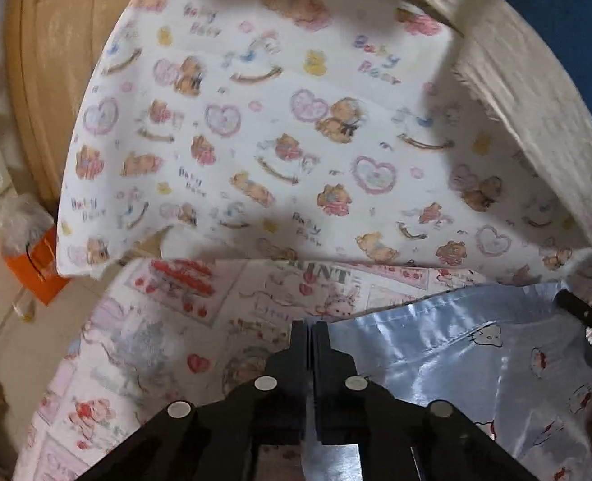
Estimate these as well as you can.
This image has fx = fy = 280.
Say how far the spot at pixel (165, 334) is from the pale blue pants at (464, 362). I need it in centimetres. 17.5
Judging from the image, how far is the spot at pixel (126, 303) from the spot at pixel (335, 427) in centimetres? 11.3
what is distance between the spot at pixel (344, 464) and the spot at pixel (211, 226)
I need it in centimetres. 26.9
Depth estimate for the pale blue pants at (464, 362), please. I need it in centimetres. 14.0
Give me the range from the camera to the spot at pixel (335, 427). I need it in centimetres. 6.3
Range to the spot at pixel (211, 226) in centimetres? 30.5
